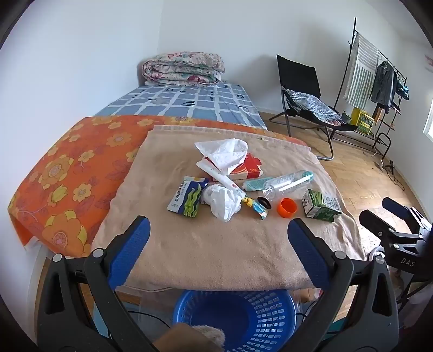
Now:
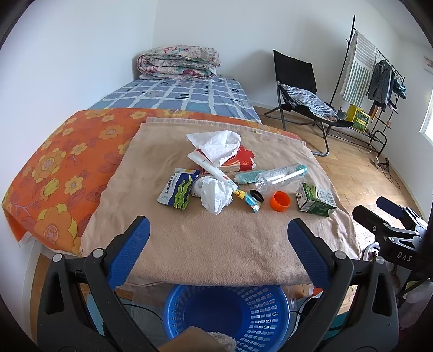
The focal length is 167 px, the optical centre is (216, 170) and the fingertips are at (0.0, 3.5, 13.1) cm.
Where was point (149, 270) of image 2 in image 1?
[161, 276]
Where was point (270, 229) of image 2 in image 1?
[277, 235]
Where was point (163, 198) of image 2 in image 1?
[173, 206]
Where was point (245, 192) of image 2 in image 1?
[253, 199]
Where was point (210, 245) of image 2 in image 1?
[221, 251]
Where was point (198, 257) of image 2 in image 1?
[209, 264]
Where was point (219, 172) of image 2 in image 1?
[227, 180]
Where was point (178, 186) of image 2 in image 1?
[188, 194]
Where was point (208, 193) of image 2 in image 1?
[217, 202]
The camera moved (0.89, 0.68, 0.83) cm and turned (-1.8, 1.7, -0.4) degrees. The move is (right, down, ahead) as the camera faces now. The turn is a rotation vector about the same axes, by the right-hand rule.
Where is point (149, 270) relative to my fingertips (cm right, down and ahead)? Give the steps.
Same point in image 1: (161, 276)
Lens distortion: too large to triangulate
Depth by eye ≈ 22.6 cm
Right of the camera ≈ -11.3 cm
Down from the camera ≈ 16.7 cm
From the fingertips = (right, down, depth) − fingertips = (-11.3, 16.7, 22.6) − (0.0, 3.5, 13.1) = (-11.3, 13.2, 9.5) cm
Between the fingers? no
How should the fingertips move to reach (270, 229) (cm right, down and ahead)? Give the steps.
Same point in image 1: (277, 235)
Lens distortion: too large to triangulate
Depth by eye ≈ 32.1 cm
Right of the camera ≈ 11.1 cm
Down from the camera ≈ 12.3 cm
From the fingertips = (right, down, depth) − fingertips = (11.1, 12.3, 32.1) − (0.0, 3.5, 13.1) = (11.1, 8.8, 19.0) cm
Between the fingers? no
